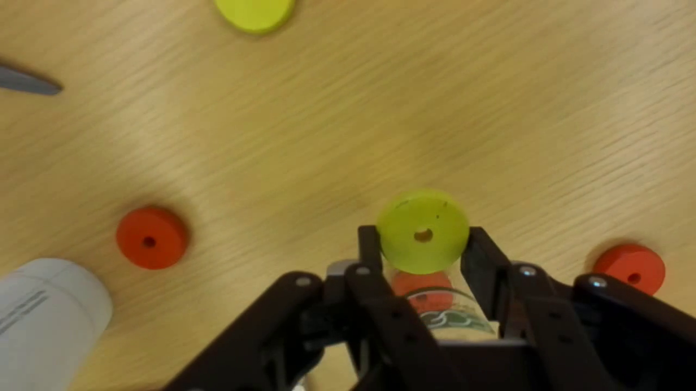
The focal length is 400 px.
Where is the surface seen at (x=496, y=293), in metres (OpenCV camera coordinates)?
(0.049, 0.032, 0.135)

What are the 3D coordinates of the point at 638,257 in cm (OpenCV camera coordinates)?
(16.2, 3.3, 22.5)

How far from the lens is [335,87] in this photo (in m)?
0.20

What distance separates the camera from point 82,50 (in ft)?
0.64

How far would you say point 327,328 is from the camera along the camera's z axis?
0.12 meters

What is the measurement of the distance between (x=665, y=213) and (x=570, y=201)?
0.06 metres

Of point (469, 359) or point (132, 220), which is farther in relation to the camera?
point (132, 220)

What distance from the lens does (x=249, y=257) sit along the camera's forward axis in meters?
0.24

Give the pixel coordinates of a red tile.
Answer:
(413, 279)

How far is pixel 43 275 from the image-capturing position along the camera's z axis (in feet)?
0.72

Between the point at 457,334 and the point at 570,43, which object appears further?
the point at 570,43

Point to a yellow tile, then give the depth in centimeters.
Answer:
(415,215), 15.6 centimeters

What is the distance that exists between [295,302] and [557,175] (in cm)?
17.3

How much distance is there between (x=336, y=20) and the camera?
0.619ft

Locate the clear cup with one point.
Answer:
(454, 321)

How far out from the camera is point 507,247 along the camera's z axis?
234 mm

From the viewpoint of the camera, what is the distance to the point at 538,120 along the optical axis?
0.677 feet

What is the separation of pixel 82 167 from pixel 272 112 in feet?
0.36

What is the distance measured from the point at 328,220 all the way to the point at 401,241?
2.92 inches

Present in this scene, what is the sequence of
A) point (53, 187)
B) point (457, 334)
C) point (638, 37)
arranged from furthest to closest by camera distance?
point (53, 187)
point (638, 37)
point (457, 334)
